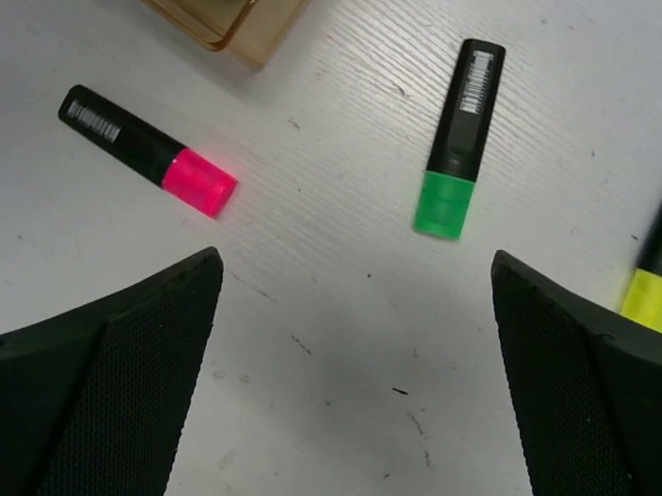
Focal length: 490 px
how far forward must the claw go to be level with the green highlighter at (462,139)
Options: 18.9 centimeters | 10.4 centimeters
10.4 centimeters
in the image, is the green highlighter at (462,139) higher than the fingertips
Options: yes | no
yes
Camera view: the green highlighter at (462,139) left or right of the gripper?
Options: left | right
right
